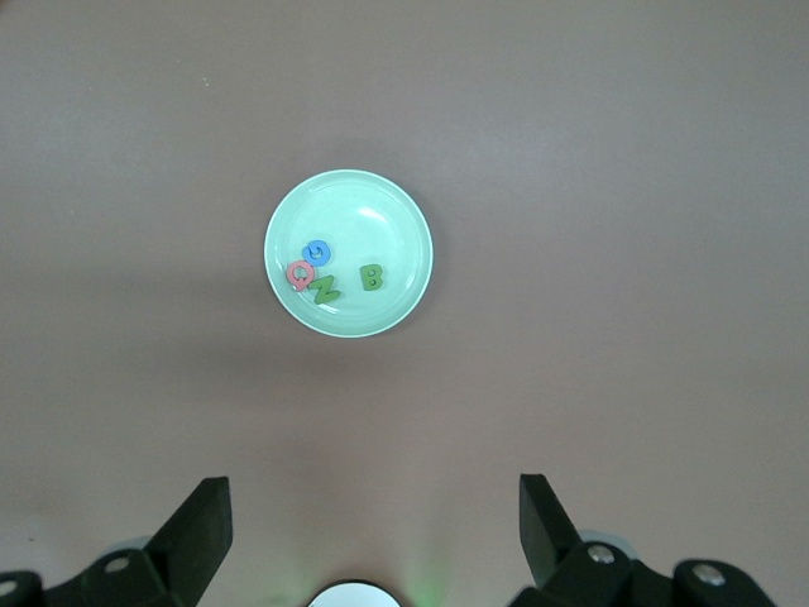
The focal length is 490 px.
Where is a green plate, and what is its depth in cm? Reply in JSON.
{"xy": [379, 210], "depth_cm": 58.9}
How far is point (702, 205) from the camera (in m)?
0.592
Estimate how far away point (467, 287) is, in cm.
61.1
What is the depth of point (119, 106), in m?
0.568
